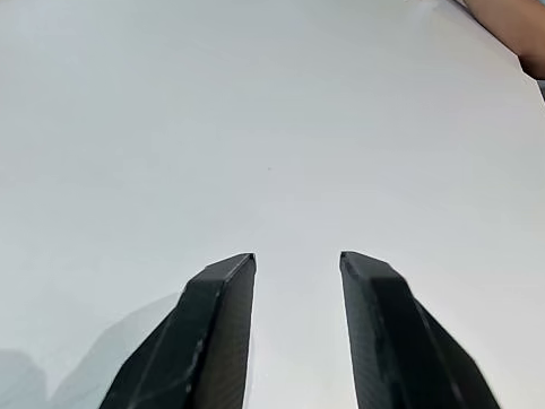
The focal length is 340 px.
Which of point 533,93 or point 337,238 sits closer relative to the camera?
point 337,238

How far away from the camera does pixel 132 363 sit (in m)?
0.06

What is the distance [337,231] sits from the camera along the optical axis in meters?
0.18

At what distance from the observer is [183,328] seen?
0.07 metres

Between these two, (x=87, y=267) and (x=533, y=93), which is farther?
(x=533, y=93)

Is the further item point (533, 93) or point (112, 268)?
point (533, 93)

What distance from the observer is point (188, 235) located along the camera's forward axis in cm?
14.7

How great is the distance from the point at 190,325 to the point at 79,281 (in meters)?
0.07

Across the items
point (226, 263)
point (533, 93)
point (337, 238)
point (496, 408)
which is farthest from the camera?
point (533, 93)

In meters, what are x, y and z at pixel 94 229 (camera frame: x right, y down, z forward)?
(-0.066, 0.010, 0.135)

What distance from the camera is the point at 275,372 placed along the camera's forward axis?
0.394 ft

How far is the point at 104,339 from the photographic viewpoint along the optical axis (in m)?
0.11

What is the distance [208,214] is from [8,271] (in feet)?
0.23

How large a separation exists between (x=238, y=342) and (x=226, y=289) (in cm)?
1.8

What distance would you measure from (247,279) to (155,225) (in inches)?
2.42

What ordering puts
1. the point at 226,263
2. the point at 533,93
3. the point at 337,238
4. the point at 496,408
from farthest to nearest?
the point at 533,93 → the point at 337,238 → the point at 226,263 → the point at 496,408

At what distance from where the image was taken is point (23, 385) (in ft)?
0.32

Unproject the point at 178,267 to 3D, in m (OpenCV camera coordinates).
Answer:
(-0.037, 0.025, 0.136)

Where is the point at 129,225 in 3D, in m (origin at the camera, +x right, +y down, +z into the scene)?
(-0.056, 0.009, 0.140)

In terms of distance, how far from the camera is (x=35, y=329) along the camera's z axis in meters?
0.11

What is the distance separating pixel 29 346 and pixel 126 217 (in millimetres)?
54

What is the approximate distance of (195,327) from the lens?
0.211ft

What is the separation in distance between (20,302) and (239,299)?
0.07 meters
